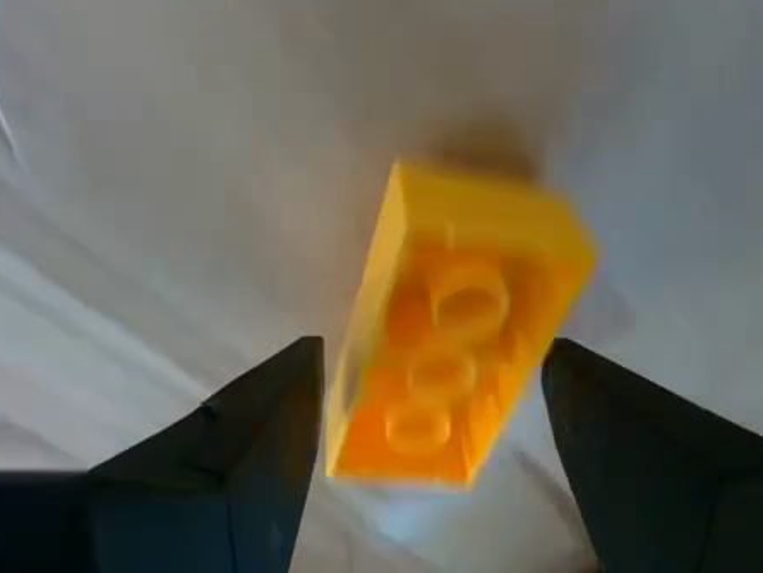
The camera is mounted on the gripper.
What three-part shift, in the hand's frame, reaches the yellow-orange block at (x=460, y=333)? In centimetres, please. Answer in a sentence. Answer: You'd move 0.1 cm to the right, 1.3 cm up and 1.1 cm back.
